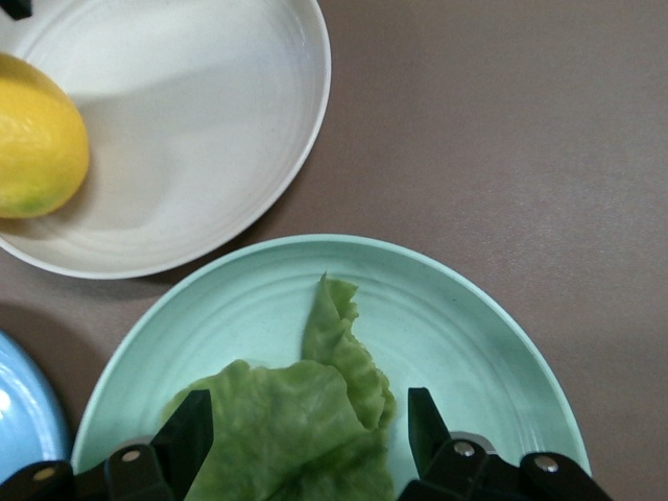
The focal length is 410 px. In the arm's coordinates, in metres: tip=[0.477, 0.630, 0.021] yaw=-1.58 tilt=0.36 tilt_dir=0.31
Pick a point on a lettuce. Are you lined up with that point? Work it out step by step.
Lettuce: pixel (300, 428)
Spot straight below the gripper: (309, 399)
Error right in the image ≈ -0.004 m
Error up in the image ≈ -0.010 m
Image right, in the arm's axes = (cos(yaw), sin(yaw)) = (cos(-1.58), sin(-1.58)) = (-0.009, -1.000)
Image up, in the arm's axes = (-sin(yaw), cos(yaw)) = (1.000, -0.009)
Move = error right · image right + error up · image up = -0.004 · (-0.009, -1.000) + (-0.010) · (1.000, -0.009) = (-0.010, 0.004) m
Goal = tip + move = (0.477, 0.630) + (-0.010, 0.004) = (0.467, 0.634) m
Distance to move = √((-0.010)² + 0.004²) = 0.011 m
Lined up (within 0.02 m)? 0.011 < 0.02, so yes
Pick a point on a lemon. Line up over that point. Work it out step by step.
Lemon: pixel (43, 127)
Spot straight below the gripper: (309, 399)
Error right in the image ≈ -0.100 m
Error up in the image ≈ 0.108 m
Image right, in the arm's axes = (cos(yaw), sin(yaw)) = (cos(-1.58), sin(-1.58)) = (-0.009, -1.000)
Image up, in the arm's axes = (-sin(yaw), cos(yaw)) = (1.000, -0.009)
Move = error right · image right + error up · image up = -0.100 · (-0.009, -1.000) + 0.108 · (1.000, -0.009) = (0.109, 0.099) m
Goal = tip + move = (0.477, 0.630) + (0.109, 0.099) = (0.586, 0.729) m
Distance to move = √(0.109² + 0.099²) = 0.147 m
Lined up before the move (within 0.02 m)? 0.147 ≥ 0.02, so no
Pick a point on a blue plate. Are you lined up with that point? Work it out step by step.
Blue plate: pixel (33, 428)
Spot straight below the gripper: (309, 399)
Error right in the image ≈ -0.126 m
Error up in the image ≈ -0.013 m
Image right, in the arm's axes = (cos(yaw), sin(yaw)) = (cos(-1.58), sin(-1.58)) = (-0.009, -1.000)
Image up, in the arm's axes = (-sin(yaw), cos(yaw)) = (1.000, -0.009)
Move = error right · image right + error up · image up = -0.126 · (-0.009, -1.000) + (-0.013) · (1.000, -0.009) = (-0.012, 0.126) m
Goal = tip + move = (0.477, 0.630) + (-0.012, 0.126) = (0.465, 0.756) m
Distance to move = √((-0.012)² + 0.126²) = 0.127 m
Lined up (within 0.02 m)? 0.127 ≥ 0.02, so no
